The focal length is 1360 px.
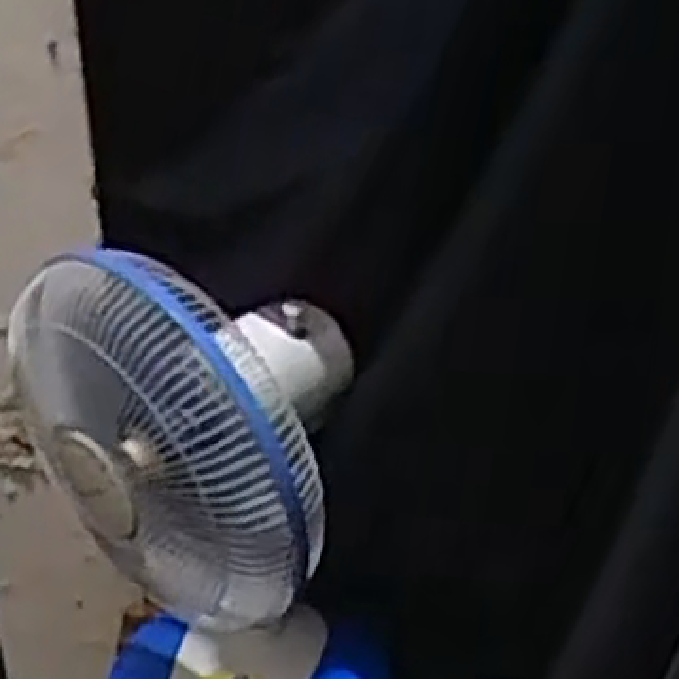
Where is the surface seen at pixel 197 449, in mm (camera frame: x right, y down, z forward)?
(-106, 82, 1003)

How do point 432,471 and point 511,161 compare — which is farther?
point 432,471

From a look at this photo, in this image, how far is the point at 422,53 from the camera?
3.860 feet

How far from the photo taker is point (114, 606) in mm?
1556

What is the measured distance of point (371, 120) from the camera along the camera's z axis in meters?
1.278

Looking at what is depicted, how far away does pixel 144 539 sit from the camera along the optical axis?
1.091m

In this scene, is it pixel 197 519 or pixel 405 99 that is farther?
pixel 405 99

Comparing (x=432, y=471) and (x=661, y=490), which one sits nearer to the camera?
(x=661, y=490)

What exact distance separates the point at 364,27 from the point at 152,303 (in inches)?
14.57

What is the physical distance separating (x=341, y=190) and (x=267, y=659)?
1.548ft

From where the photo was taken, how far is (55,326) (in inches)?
40.87

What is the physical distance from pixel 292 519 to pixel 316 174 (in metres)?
0.448

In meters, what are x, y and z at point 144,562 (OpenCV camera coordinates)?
(-0.162, 0.186, 1.118)

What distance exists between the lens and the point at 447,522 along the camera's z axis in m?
1.382

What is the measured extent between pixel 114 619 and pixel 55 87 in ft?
2.044

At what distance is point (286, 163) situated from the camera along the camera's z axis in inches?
53.84

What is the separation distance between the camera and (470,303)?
1.173 metres

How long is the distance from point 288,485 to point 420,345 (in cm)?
24.6

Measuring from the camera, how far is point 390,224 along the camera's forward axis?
4.692 feet

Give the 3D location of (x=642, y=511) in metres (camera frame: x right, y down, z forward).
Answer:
(0.237, 0.136, 1.096)

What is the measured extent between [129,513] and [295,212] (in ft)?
1.520
